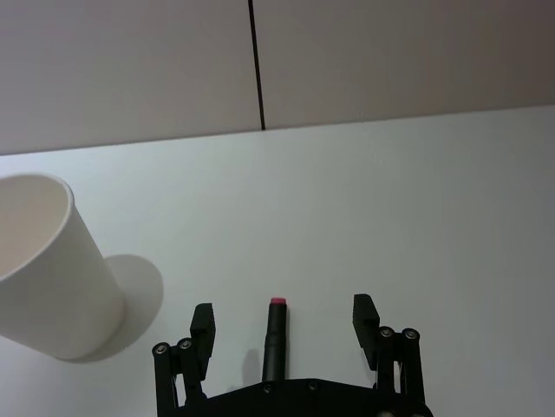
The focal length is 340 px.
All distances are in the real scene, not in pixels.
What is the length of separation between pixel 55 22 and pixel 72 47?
0.024 metres

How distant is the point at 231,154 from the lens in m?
0.419

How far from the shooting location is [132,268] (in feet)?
1.099

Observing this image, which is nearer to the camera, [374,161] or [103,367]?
[103,367]

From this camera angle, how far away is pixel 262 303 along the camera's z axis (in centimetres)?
30.3

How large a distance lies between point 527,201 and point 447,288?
0.158 meters

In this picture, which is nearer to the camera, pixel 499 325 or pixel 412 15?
pixel 499 325

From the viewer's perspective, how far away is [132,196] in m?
0.389

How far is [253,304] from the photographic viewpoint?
30.3 centimetres

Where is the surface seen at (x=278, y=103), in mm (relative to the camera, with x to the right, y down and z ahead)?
(3, -124, 402)

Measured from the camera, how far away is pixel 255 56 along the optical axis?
36.3 cm

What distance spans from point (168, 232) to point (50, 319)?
6.10 inches

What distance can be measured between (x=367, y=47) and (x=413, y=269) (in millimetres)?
234

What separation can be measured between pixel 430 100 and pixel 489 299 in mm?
235

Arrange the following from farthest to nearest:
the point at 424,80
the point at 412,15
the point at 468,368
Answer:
the point at 424,80, the point at 412,15, the point at 468,368

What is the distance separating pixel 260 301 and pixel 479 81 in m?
0.348

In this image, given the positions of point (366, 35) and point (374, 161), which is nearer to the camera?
point (366, 35)

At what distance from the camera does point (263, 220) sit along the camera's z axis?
36.7cm

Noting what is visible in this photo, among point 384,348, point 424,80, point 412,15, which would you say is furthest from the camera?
point 424,80

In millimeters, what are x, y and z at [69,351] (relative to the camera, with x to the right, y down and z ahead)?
(-158, 109, 259)

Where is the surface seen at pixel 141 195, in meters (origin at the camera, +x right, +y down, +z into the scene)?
(-0.154, -0.015, 0.389)

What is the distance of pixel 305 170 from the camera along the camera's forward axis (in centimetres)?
40.8

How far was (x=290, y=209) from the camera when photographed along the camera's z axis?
377 mm
